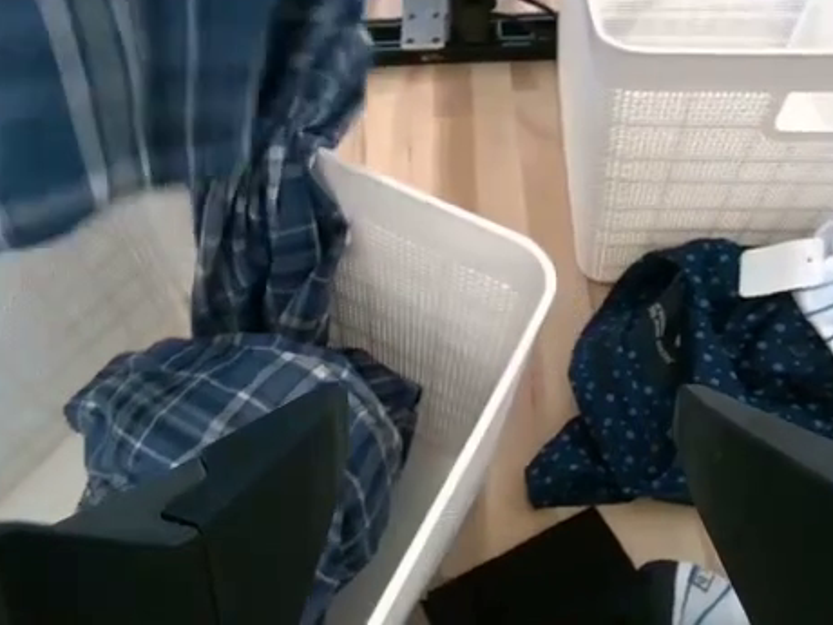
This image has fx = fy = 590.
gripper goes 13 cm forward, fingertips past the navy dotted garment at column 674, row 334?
no

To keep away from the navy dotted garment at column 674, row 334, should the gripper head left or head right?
left

